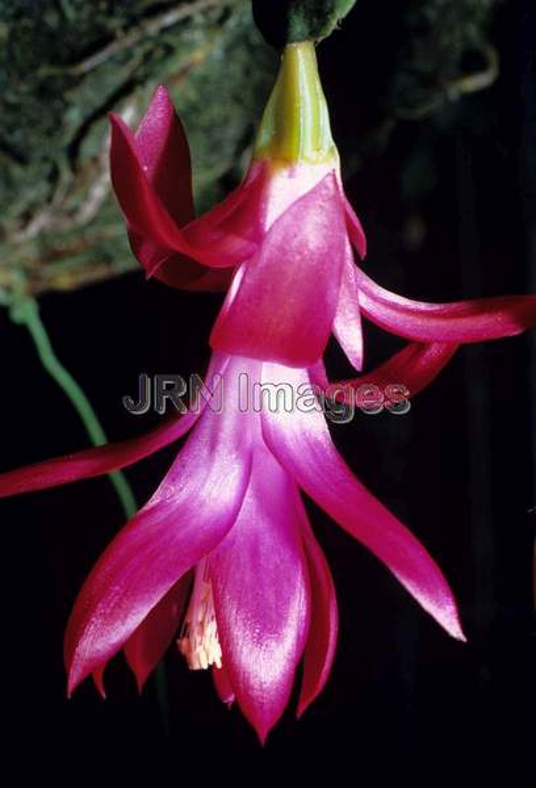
Question: Find out if the white stamen located at (201, 625) is farther than 7 cm from the camera
Write 1 for yes and 0 for no.
Answer: 1

Question: Give me the range from the camera to the spot at pixel (528, 34). Give it in cm.
Answer: Its depth is about 17.3 cm.

Question: Would the curved petal located at (162, 537) be more than 20 cm from the camera in this shot? Write 1 for yes and 0 for no.
Answer: 0

Question: In this picture, how far from the camera is the spot at pixel (201, 654), in cm?
Answer: It's about 12.3 cm away.

Question: Relative to the spot at pixel (103, 638), how far back does the spot at pixel (47, 126) sit, in cm?
Answer: Roughly 7.3 cm farther from the camera.

Question: What's the length of the vector from the curved petal located at (162, 537) to the white stamen located at (201, 625), in cm?
Answer: Roughly 1.3 cm in a straight line.

Question: How far would I have to move to get from the spot at pixel (47, 126) to the spot at pixel (103, 638) in a straight line, in cm?
Answer: Estimated: 9.1 cm.

